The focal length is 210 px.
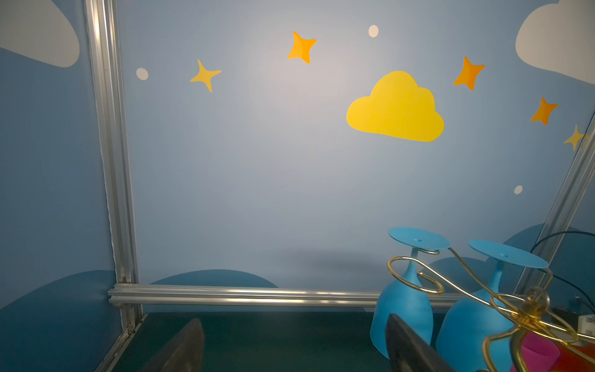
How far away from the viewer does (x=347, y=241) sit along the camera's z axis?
56.4cm

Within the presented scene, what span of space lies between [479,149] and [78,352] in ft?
3.21

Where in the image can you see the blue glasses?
(402, 309)

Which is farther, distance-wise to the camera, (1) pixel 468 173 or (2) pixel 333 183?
(1) pixel 468 173

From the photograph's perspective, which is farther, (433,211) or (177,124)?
(433,211)

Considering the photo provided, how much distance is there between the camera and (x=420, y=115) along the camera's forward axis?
19.44 inches

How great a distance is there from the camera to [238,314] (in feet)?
1.82

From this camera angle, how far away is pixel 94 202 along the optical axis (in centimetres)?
41.9

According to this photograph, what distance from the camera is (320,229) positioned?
541mm

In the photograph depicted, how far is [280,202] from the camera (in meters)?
0.50

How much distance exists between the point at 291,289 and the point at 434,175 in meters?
0.47

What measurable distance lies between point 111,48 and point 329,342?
0.72 meters

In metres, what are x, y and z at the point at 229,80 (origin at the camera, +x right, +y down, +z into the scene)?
(-0.126, -0.235, 0.415)

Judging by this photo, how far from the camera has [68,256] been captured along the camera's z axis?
37.9cm

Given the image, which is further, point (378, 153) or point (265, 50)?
point (378, 153)

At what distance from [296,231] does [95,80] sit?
483 millimetres

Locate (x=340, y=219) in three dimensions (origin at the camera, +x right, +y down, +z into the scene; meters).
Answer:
(0.122, 0.032, 0.541)

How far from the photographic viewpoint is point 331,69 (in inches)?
17.20
